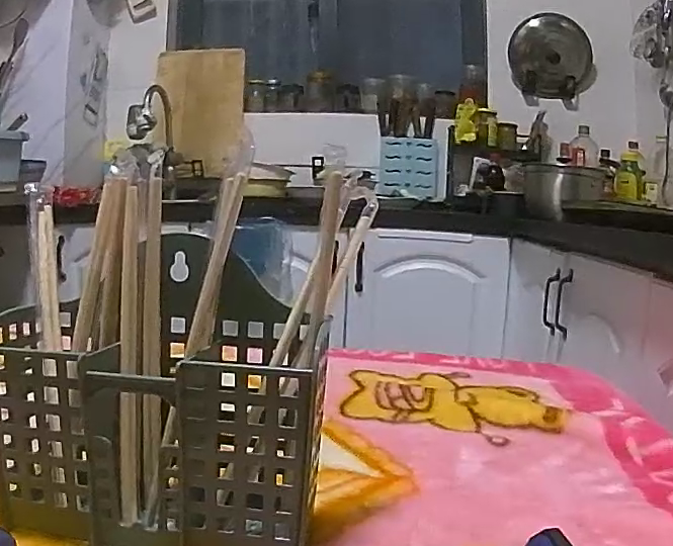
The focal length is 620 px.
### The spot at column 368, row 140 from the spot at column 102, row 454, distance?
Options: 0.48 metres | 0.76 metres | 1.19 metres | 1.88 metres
1.88 metres

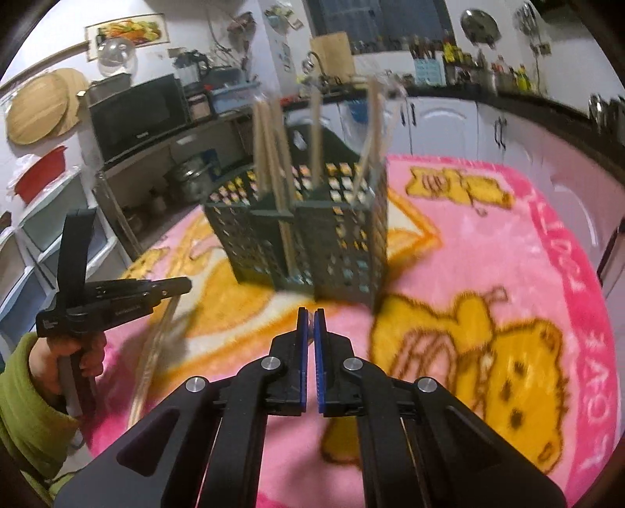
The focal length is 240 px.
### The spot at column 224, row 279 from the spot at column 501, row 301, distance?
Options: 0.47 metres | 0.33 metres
0.33 metres

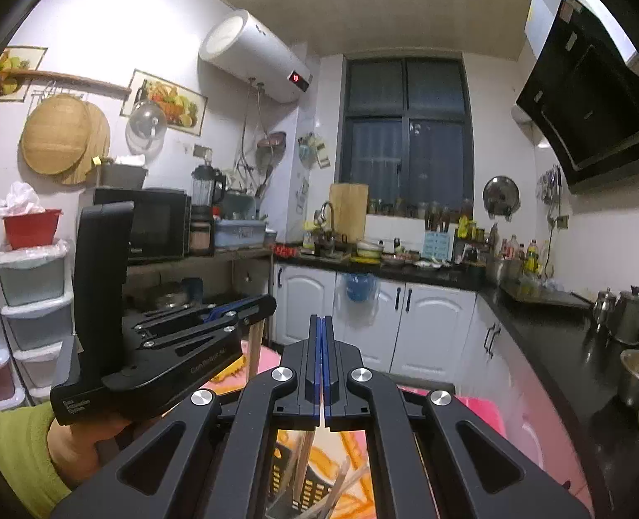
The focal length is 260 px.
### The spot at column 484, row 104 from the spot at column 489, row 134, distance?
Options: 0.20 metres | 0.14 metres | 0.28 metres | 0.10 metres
0.28 metres

